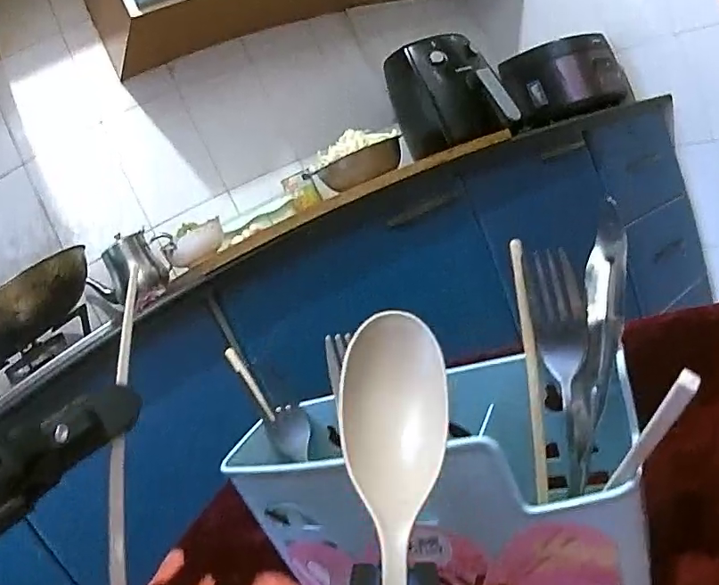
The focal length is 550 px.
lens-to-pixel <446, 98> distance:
1162 mm
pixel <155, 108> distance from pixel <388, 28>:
696 mm
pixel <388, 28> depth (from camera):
1475 mm
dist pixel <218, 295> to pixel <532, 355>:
574 mm
